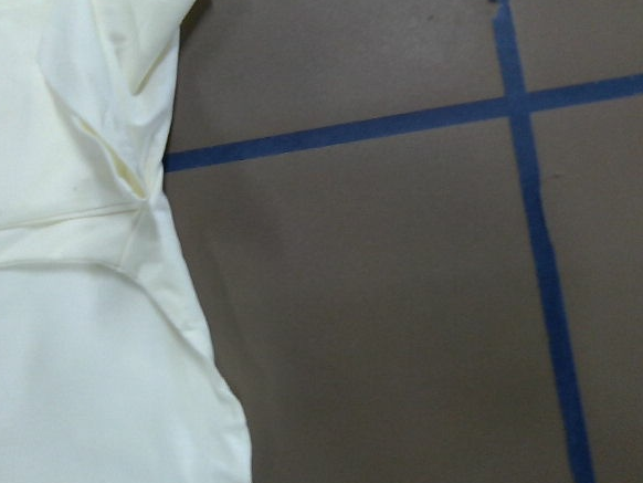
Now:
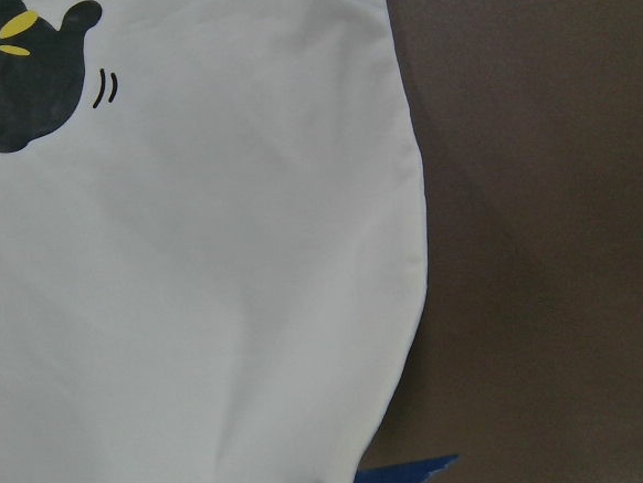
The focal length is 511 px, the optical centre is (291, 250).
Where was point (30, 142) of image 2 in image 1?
out of view
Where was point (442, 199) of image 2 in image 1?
out of view
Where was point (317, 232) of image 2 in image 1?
out of view
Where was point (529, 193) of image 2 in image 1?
out of view
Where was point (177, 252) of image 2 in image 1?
out of view
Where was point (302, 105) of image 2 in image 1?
out of view
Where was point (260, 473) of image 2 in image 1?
out of view
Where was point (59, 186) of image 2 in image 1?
out of view
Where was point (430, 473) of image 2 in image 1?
out of view
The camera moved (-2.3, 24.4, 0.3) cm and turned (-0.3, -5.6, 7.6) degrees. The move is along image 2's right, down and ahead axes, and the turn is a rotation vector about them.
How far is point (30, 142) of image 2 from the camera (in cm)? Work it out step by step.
In image 1: out of view, so can't triangulate
Depth by eye: about 29.0 cm
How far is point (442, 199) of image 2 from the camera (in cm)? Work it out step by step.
In image 1: out of view, so can't triangulate
Depth by eye: about 23.8 cm
